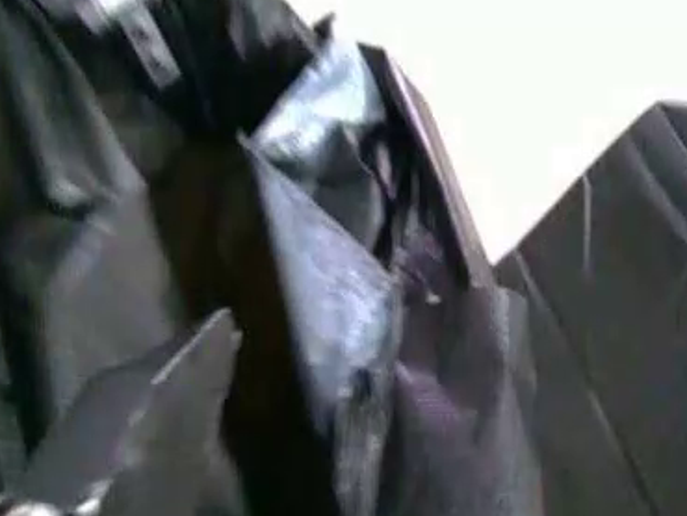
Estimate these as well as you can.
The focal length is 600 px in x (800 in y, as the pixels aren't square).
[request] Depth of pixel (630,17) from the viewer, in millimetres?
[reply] From where the picture was taken, pixel (630,17) is about 438 millimetres away.
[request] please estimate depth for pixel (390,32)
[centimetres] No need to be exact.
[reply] Measured from the camera, pixel (390,32) is 59 centimetres away.
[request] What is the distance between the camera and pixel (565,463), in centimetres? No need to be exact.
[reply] Measured from the camera, pixel (565,463) is 41 centimetres away.
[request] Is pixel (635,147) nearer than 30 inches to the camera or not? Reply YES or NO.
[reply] YES
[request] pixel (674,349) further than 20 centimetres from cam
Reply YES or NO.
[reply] YES
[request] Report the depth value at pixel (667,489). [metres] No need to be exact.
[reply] Pixel (667,489) sits 0.36 metres from the camera.
